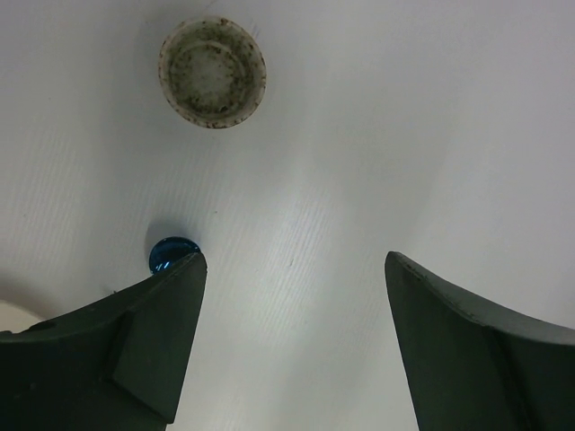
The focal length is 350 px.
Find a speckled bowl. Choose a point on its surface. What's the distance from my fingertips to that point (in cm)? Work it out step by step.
Where the fingertips would meet: pixel (294, 261), depth ≈ 14.9 cm
Speckled bowl: pixel (212, 66), depth ≈ 26.5 cm
Forward = object depth - fingertip depth = 26.5 - 14.9 = 11.6 cm
Right of the fingertips ≈ -6.1 cm
Down from the fingertips ≈ -13.2 cm
Total distance = √(forward² + right² + down²) = √(11.6² + (-6.1)² + (-13.2)²) = 18.6 cm
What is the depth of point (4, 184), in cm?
24.4
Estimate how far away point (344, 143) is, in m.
0.32
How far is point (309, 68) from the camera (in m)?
0.29
